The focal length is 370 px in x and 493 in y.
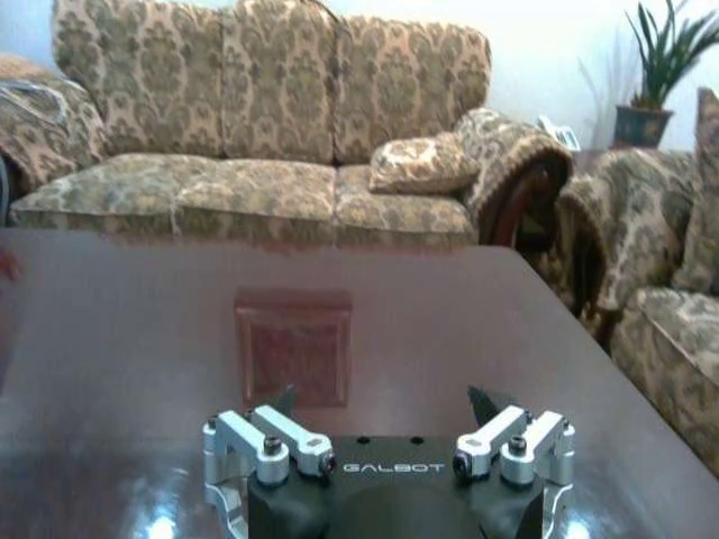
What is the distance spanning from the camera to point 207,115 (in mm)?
1716

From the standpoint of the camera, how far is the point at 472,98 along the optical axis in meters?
1.76

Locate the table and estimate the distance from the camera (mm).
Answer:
(135, 337), 603 mm

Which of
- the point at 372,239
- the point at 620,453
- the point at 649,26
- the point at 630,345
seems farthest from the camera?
the point at 649,26

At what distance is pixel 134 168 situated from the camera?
147.6cm

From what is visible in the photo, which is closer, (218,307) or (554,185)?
(218,307)

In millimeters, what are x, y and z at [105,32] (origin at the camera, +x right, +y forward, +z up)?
(-1160, 1630, 818)

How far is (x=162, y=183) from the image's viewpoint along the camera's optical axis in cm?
136.0

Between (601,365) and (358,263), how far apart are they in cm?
50.3

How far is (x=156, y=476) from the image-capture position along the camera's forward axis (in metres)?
0.41

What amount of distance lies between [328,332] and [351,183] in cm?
95.9

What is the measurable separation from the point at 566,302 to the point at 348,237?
816 mm

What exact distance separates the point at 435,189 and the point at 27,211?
1419 millimetres

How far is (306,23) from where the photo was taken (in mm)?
1690

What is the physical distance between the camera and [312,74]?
1722 millimetres

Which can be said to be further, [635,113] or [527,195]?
[635,113]

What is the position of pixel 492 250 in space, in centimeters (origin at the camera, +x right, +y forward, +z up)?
(34.2, 96.1, 4.7)

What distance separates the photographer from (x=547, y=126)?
1899 millimetres
